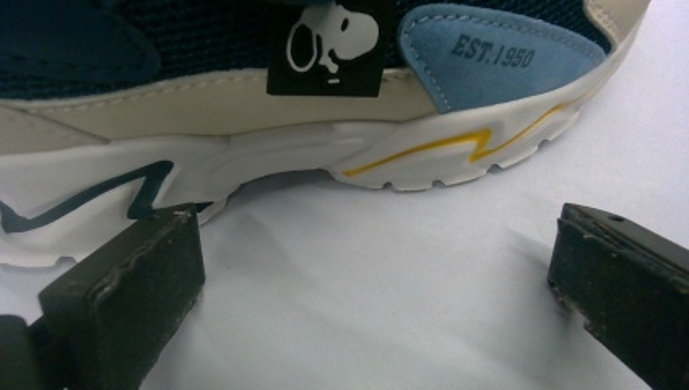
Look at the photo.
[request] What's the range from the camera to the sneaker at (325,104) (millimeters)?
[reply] 68 millimeters
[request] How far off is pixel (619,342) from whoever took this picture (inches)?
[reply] 2.6 inches
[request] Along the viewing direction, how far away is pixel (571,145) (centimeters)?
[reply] 11.3 centimeters
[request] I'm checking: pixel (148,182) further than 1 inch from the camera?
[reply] yes
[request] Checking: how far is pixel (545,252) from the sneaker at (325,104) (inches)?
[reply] 2.9 inches
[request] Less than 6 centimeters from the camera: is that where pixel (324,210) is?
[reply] no
